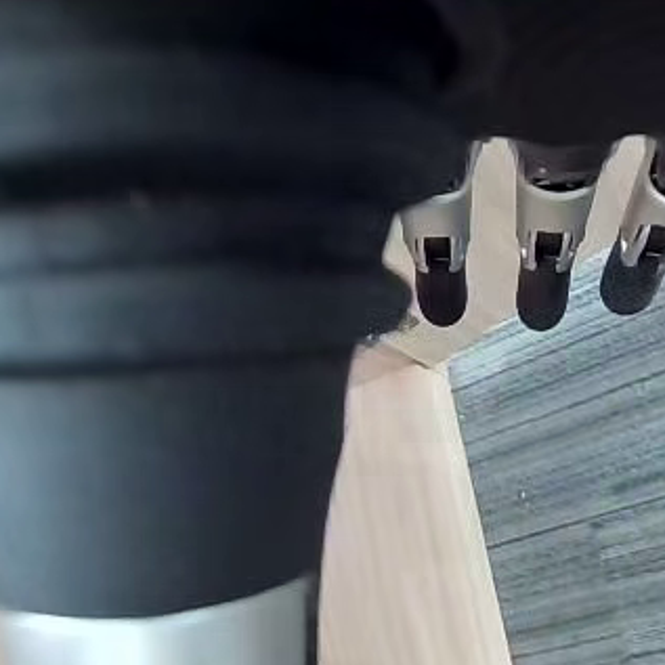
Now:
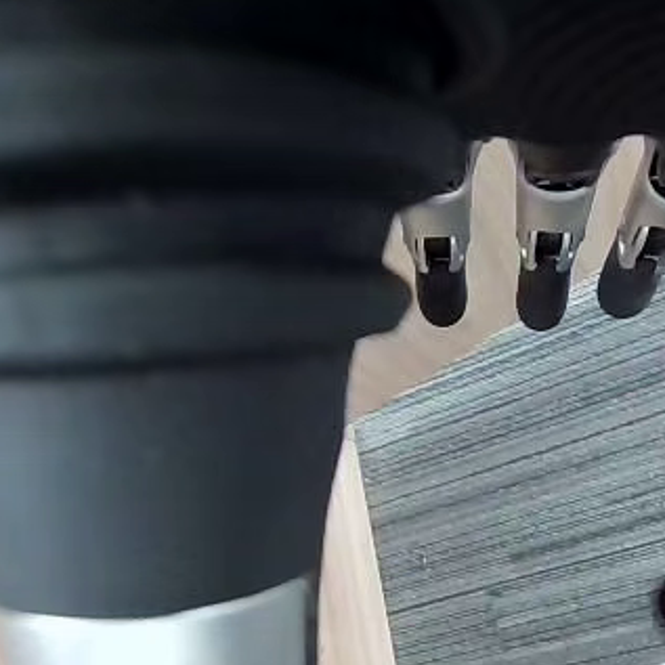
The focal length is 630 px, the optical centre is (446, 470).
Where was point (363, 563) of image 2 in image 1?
[463, 496]
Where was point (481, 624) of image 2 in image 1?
[583, 555]
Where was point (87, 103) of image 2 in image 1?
on the gripper
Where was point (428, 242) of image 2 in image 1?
on the gripper
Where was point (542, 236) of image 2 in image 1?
on the gripper
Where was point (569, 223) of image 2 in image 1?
on the gripper
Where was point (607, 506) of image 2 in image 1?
out of view
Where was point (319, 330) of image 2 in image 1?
on the gripper
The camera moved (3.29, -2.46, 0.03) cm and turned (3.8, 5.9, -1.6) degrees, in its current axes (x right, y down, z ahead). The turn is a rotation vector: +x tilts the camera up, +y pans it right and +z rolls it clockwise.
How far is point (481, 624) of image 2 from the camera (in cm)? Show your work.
In image 1: (583, 555)
Lens distortion: small
With the camera's turn undone = (583, 555) rotated by (-3.8, -5.9, 1.6) degrees = (514, 599)
Shift in x = 514 - 481 = 33 px
Pixels from centre = 514 - 446 = 68 px
Depth = (focal length * move right - pixels from centre * move ahead) / shift = (630 * 3.29 - 68 * 0.03) / 33 = (2072.7 - 2.04) / 33 = 2070.66 / 33 = 62.7 cm
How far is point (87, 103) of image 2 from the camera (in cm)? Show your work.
In image 1: it moves with the camera, so can't triangulate
Depth: about 3.8 cm
